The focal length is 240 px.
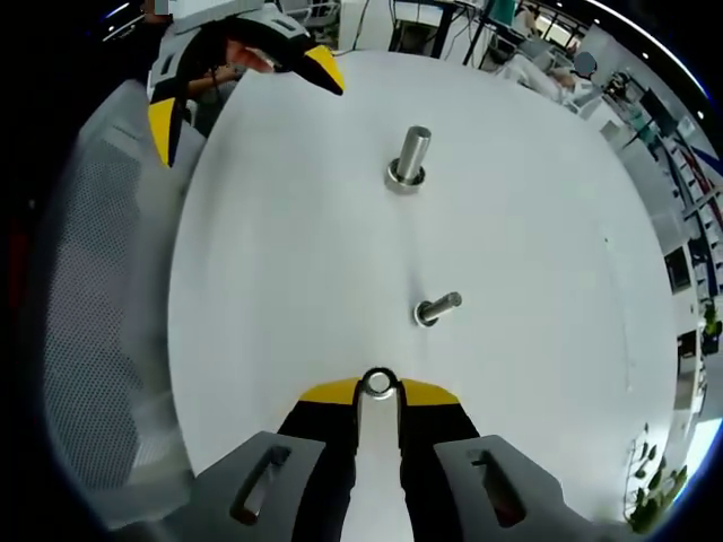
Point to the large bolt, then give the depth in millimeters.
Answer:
[408,156], 175 millimeters

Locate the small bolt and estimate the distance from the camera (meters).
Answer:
(435, 309), 0.147 meters

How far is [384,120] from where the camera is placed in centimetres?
25.0

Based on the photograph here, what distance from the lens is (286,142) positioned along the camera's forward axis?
0.22 m

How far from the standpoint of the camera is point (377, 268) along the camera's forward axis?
189 millimetres

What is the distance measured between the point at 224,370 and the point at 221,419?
1.66 inches

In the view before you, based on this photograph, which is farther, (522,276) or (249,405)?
(522,276)

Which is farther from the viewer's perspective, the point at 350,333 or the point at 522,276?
the point at 522,276

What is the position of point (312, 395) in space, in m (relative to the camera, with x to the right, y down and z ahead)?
(-0.022, 0.046, 0.082)

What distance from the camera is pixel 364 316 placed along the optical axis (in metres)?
0.18

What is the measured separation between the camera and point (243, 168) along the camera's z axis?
0.682 ft

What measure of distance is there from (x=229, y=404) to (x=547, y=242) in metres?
0.35

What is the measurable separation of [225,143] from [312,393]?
0.29 m

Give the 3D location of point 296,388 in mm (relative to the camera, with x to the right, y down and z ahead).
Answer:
(-53, 82, 154)

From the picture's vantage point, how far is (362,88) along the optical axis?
0.27m

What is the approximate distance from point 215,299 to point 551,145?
556 mm

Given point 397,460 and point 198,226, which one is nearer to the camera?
point 397,460

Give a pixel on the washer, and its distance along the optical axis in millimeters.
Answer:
(379, 385), 128 millimeters

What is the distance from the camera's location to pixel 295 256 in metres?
0.18

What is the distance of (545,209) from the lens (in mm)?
238
